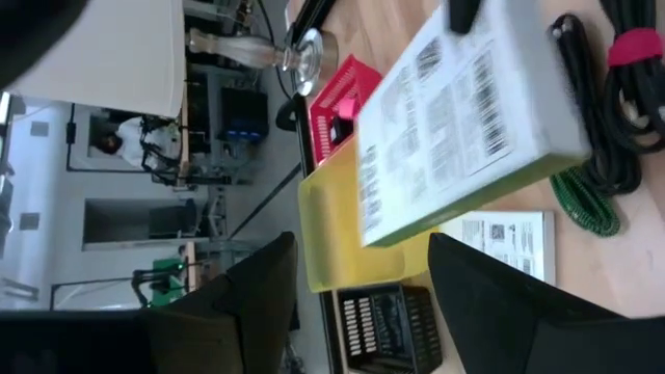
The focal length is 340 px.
Operator: What is the separation between the fingertips and the black slotted bin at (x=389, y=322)?
Robot: 405 mm.
